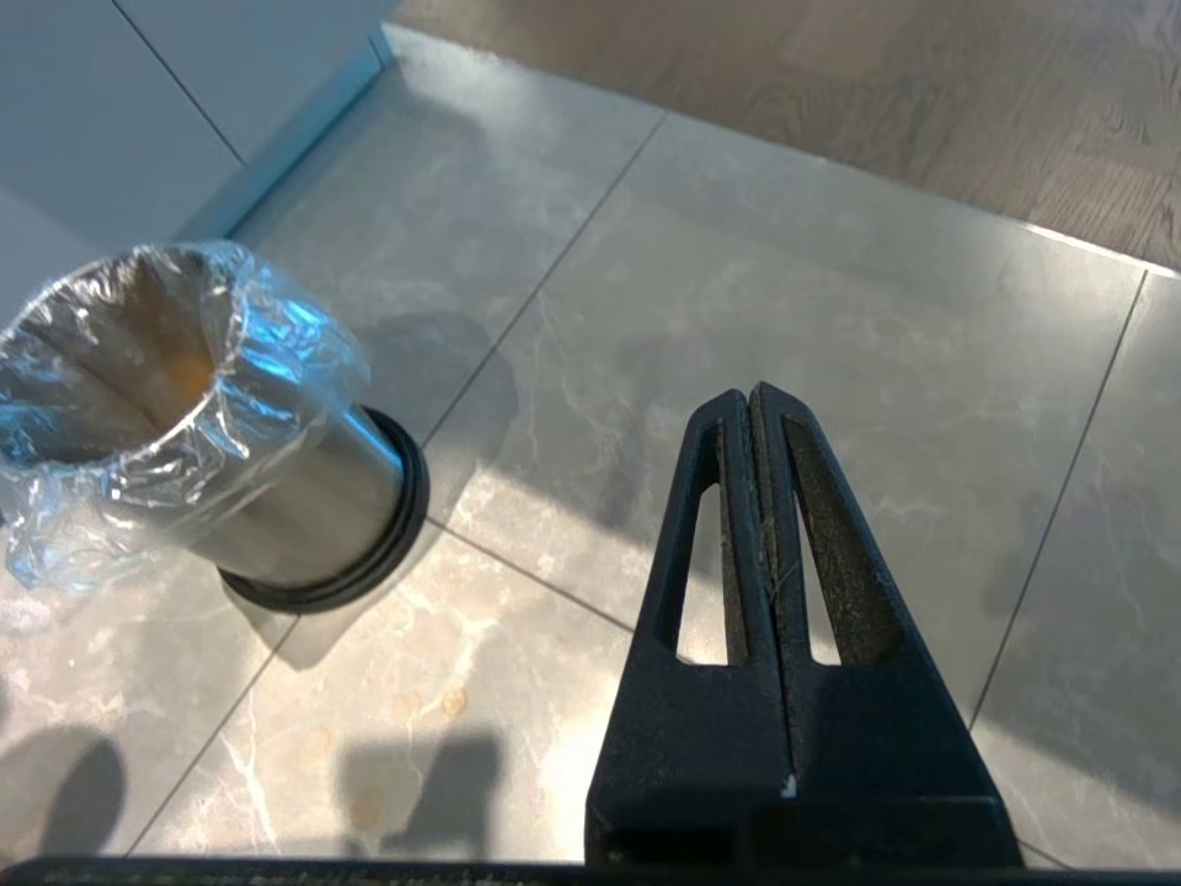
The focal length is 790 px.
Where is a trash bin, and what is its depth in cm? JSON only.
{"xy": [176, 435], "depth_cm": 52.0}
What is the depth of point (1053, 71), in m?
0.958
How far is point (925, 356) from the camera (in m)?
0.808
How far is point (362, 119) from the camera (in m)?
1.036
